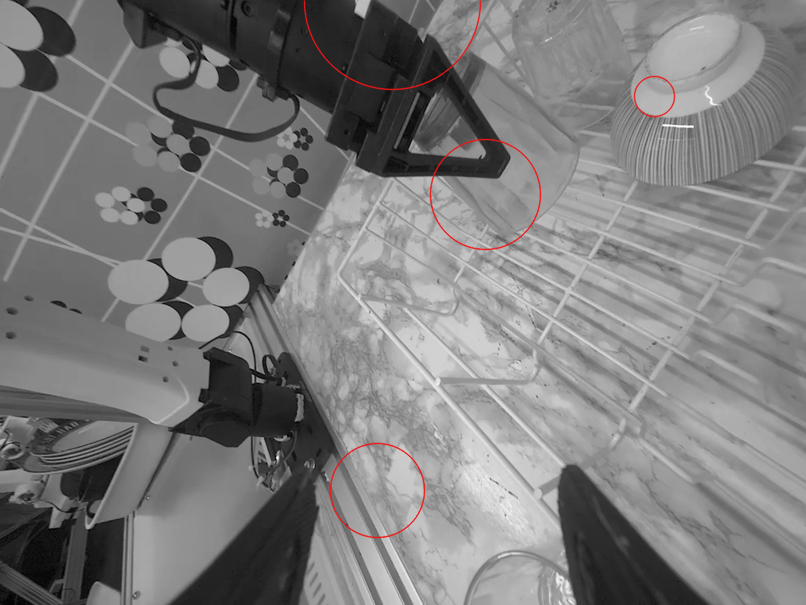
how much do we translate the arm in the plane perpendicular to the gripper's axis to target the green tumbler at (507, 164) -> right 4.9 centimetres; up 5.3 centimetres
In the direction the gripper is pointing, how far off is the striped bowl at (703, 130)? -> 17.1 centimetres
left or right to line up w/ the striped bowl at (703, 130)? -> right
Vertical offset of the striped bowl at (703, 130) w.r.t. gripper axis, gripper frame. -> up 7.2 centimetres
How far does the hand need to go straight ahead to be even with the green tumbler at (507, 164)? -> 17.0 centimetres
